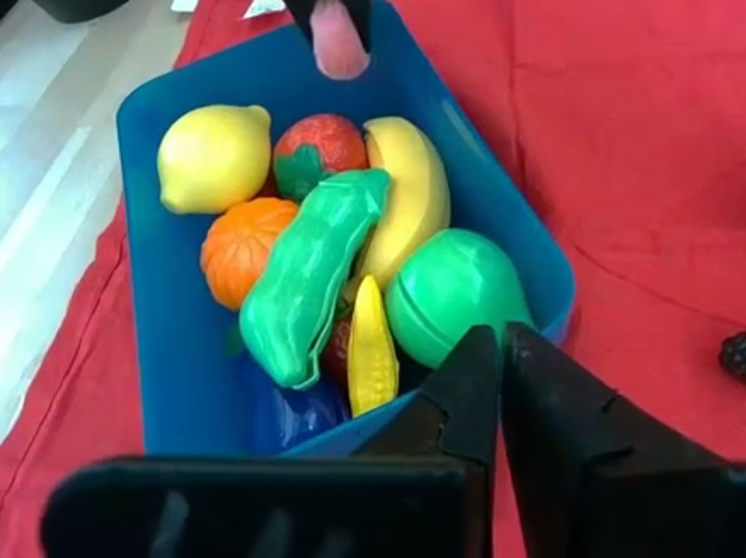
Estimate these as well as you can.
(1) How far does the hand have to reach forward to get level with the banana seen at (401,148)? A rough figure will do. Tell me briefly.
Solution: The gripper's remaining advance to be level with the banana seen at (401,148) is 14 cm.
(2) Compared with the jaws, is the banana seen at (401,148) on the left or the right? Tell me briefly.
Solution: The banana seen at (401,148) is positioned to the gripper's left.
